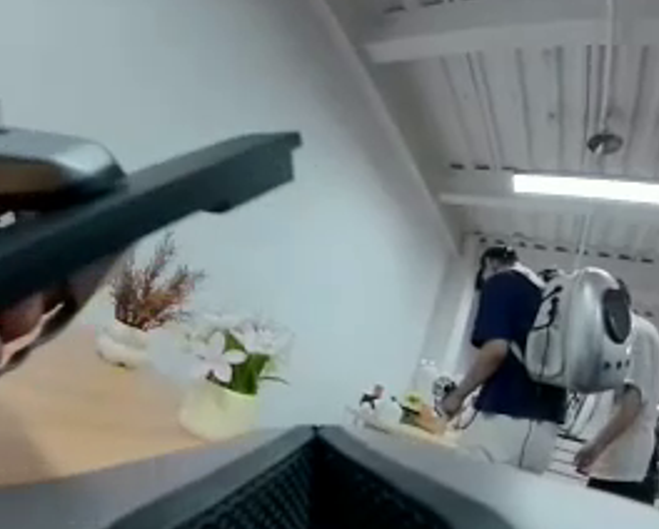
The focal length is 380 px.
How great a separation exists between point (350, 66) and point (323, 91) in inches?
11.83

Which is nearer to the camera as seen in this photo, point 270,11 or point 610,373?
point 610,373

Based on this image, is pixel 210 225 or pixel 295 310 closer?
pixel 210 225

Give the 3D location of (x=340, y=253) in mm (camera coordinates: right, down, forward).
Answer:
(76, -75, 2510)

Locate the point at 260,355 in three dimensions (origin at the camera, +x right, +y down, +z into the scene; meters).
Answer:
(-0.099, 0.133, 0.536)

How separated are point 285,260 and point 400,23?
1590 millimetres

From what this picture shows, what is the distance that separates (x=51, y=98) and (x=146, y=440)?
3.920 ft

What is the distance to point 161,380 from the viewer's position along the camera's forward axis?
0.745 m

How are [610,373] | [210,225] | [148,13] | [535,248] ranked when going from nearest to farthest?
[610,373] → [148,13] → [210,225] → [535,248]

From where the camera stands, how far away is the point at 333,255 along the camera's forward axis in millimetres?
2455

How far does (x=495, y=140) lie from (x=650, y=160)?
49.63 inches

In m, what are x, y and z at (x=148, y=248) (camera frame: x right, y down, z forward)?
(-0.724, -0.059, 1.415)

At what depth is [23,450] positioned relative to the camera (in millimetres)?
252

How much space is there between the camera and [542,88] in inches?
87.96

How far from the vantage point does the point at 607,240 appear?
11.840 ft

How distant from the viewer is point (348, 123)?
232.9 centimetres

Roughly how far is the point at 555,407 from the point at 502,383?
0.203 m

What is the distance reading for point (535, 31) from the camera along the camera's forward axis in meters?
1.564

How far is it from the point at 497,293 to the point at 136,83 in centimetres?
153.7

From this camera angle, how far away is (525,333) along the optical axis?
3.899ft

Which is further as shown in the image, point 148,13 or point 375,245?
point 375,245

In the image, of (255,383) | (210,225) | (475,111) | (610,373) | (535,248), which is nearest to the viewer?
(255,383)

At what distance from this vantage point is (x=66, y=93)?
3.408 feet
